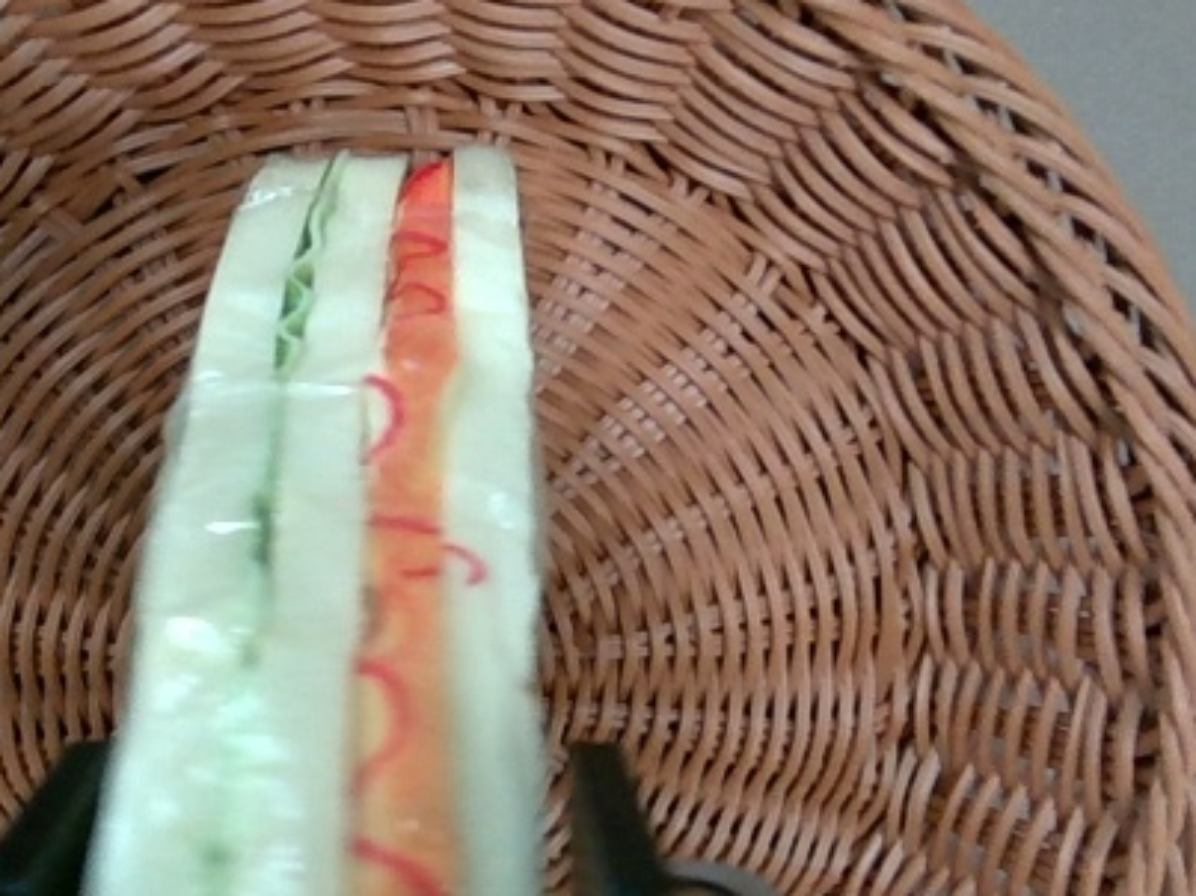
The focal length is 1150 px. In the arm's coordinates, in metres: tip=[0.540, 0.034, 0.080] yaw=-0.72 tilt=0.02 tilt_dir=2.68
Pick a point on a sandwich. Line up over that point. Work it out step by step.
Sandwich: at (339, 645)
Where the gripper would land: (353, 790)
Error right in the image ≈ 0.002 m
Error up in the image ≈ 0.032 m
Image right, in the arm's axes = (cos(yaw), sin(yaw)) = (cos(-0.72), sin(-0.72)) = (0.752, -0.659)
Image up, in the arm's axes = (-sin(yaw), cos(yaw)) = (0.659, 0.752)
Move = error right * image right + error up * image up = 0.002 * (0.752, -0.659) + 0.032 * (0.659, 0.752) = (0.023, 0.023) m
Target = tip + move = (0.540, 0.034) + (0.023, 0.023) = (0.563, 0.057) m
Length of the move = sqrt(0.023^2 + 0.023^2) = 0.033 m
Lined up already (within 0.02 m)? 0.033 >= 0.02, so no
